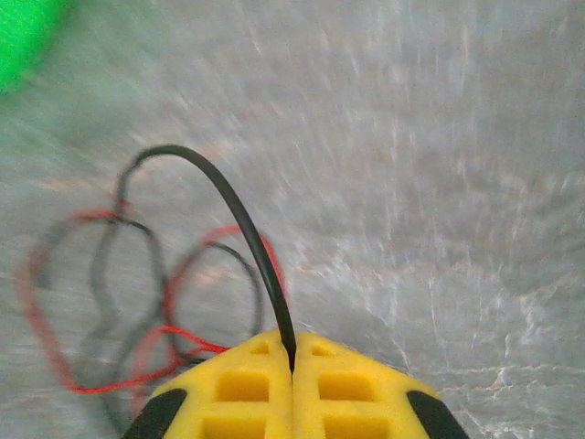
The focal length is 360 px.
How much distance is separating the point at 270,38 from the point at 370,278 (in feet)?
0.722

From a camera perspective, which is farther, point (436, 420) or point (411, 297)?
point (411, 297)

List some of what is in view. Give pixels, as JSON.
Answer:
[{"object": "black cable", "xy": [241, 216]}]

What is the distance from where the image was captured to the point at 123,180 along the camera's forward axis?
0.293 metres

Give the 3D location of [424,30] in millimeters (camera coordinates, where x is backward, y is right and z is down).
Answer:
(-283, 102, -148)

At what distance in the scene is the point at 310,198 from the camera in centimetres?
25.9

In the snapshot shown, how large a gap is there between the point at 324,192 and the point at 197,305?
120 millimetres

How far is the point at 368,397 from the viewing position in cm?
7.1

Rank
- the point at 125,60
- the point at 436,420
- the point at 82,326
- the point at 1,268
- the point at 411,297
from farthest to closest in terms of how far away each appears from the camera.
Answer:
the point at 125,60, the point at 1,268, the point at 82,326, the point at 411,297, the point at 436,420

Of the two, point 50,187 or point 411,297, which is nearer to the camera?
point 411,297

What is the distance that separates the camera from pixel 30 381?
0.256 m

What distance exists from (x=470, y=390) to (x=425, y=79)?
215mm

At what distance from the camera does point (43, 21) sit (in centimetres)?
34.8

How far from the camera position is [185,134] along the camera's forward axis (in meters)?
0.295

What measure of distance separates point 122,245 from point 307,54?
0.215 meters

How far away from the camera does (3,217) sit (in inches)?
11.99

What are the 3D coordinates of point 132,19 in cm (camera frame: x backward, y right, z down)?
(-34.7, -16.1, -19.3)

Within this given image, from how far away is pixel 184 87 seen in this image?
0.310 meters
